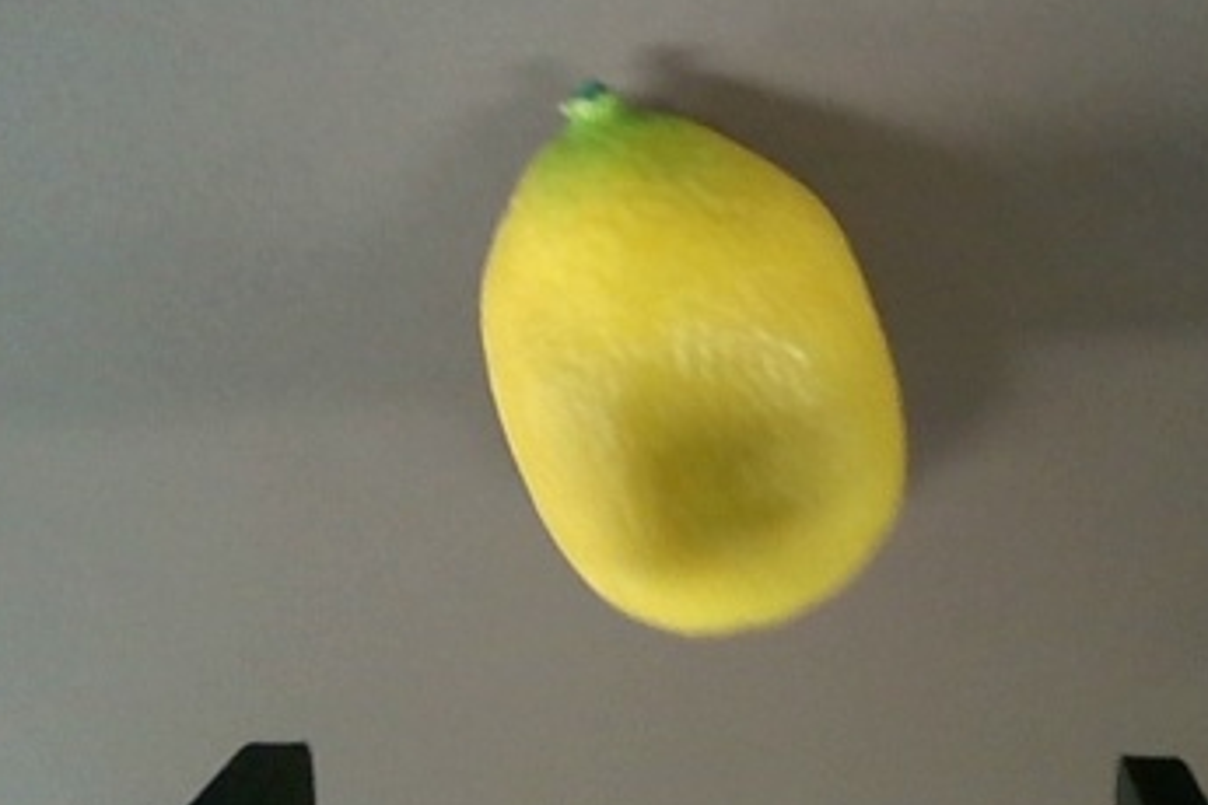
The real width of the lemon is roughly 5.9 cm.
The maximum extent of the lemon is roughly 9.0 cm.
